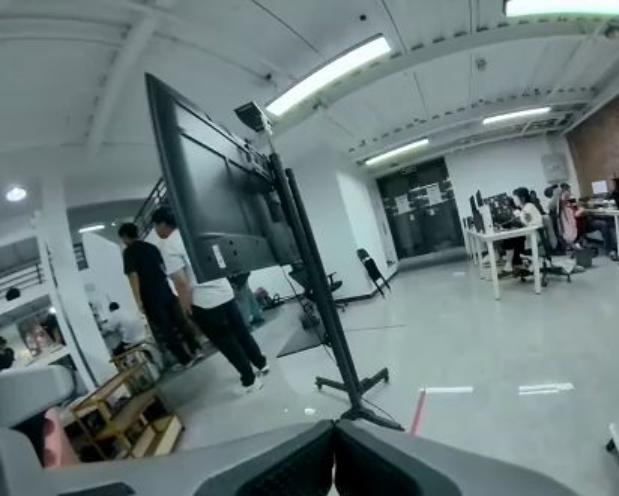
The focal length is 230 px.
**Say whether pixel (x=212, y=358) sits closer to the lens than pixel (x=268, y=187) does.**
nope

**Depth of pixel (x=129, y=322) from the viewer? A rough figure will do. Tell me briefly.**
Roughly 3.0 m from the viewpoint.

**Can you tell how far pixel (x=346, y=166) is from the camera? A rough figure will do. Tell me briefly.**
Pixel (x=346, y=166) sits about 4.6 m away.

